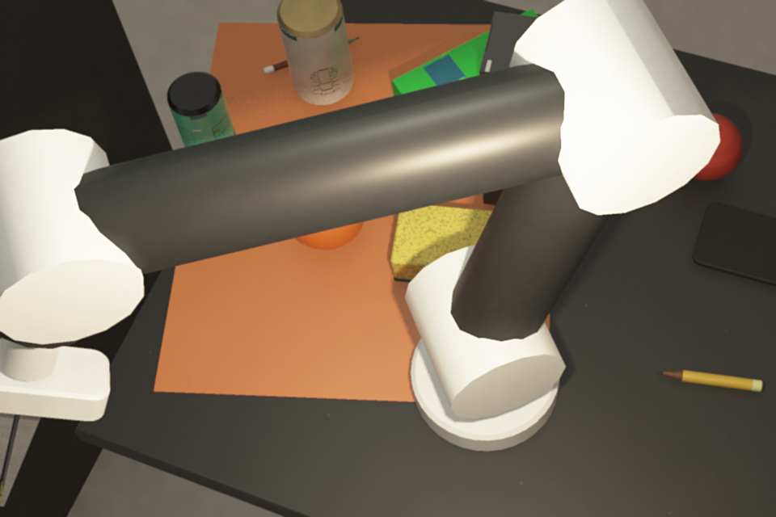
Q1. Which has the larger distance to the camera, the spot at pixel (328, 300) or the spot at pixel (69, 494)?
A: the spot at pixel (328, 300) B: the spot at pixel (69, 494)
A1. B

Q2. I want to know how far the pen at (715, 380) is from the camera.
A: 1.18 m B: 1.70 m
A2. A

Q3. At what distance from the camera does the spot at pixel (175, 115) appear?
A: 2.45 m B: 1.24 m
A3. B

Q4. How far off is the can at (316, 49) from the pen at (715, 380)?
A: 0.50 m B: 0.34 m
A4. A

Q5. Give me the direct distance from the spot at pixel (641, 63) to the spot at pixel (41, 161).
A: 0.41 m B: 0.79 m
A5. A

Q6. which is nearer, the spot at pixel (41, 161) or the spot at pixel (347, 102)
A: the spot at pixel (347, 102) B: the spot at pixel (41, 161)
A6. B

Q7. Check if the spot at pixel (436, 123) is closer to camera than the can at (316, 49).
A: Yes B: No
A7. A

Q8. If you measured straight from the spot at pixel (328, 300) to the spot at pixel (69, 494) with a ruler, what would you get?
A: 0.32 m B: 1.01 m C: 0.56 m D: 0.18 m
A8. B

